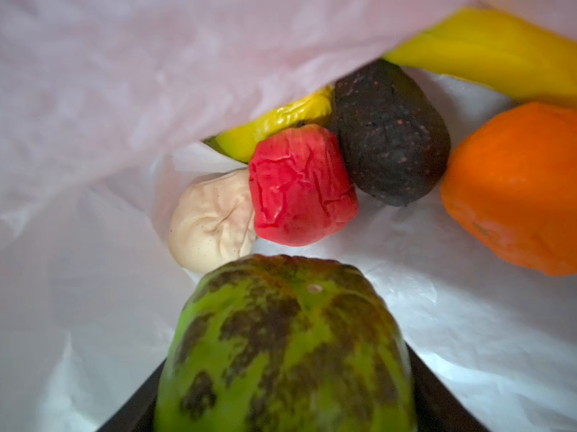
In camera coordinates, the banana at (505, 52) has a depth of 12 centimeters.
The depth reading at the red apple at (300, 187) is 13 centimeters.
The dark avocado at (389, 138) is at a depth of 13 centimeters.
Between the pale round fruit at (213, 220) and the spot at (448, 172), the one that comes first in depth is the spot at (448, 172).
